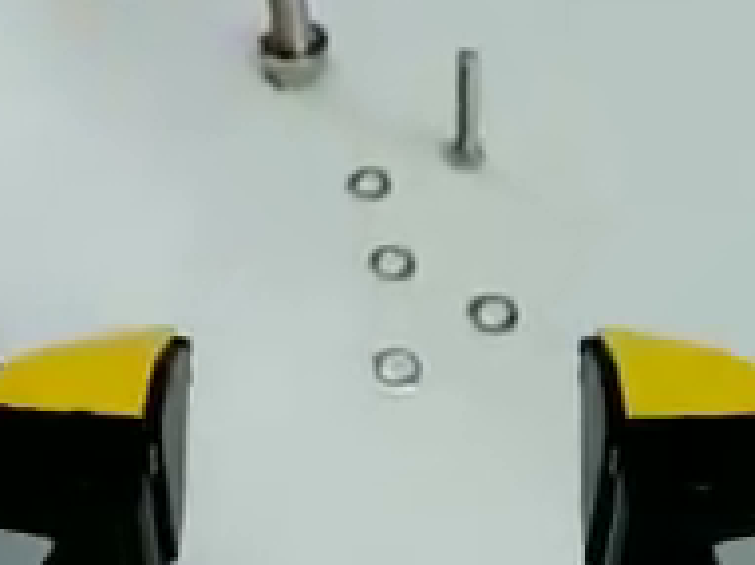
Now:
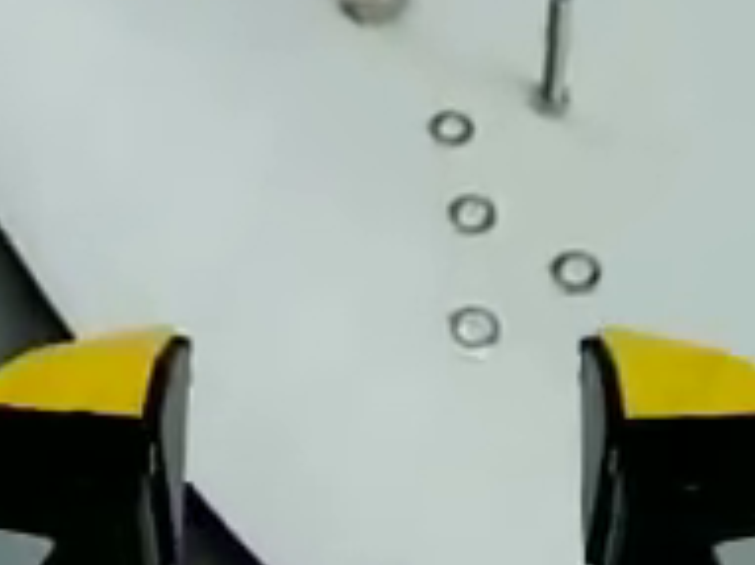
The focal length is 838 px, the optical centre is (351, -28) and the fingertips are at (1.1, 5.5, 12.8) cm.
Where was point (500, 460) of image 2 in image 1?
[429, 490]
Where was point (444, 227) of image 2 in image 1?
[365, 275]
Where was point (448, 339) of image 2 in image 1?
[373, 379]
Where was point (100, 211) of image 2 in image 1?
[40, 272]
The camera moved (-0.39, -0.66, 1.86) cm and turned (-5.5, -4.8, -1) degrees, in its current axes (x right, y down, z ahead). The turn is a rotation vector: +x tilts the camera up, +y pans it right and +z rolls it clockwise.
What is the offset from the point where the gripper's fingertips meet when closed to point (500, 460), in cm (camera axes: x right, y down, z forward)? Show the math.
Match in image 1: (429, 490)
Lens distortion: too large to triangulate
Depth by eye ≈ 22.7 cm
Right of the camera ≈ 4.6 cm
Down from the camera ≈ 15.3 cm
Offset = (right, down, depth) − fingertips = (4.6, 15.3, 22.7) − (1.1, 5.5, 12.8) = (3.5, 9.8, 9.9) cm
Would closing now pinch that exact spot? no
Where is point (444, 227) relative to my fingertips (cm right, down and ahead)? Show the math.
Match in image 1: (365, 275)
Lens distortion: too large to triangulate
Depth by eye ≈ 30.1 cm
Right of the camera ≈ 3.5 cm
Down from the camera ≈ 9.5 cm
Offset = (right, down, depth) − fingertips = (3.5, 9.5, 30.1) − (1.1, 5.5, 12.8) = (2.4, 4.0, 17.3) cm
Would closing now pinch that exact spot? no
